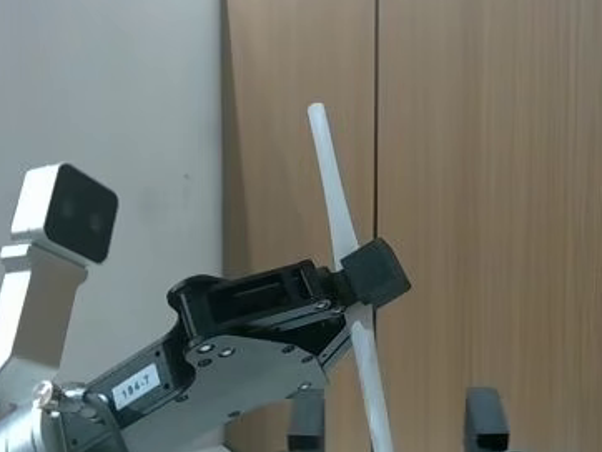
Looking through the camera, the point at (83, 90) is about 806mm away.
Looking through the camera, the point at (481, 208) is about 500mm away.
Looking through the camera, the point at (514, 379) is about 472mm away.
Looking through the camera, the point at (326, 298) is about 225mm away.
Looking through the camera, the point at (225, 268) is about 910mm away.
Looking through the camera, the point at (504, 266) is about 480mm away.
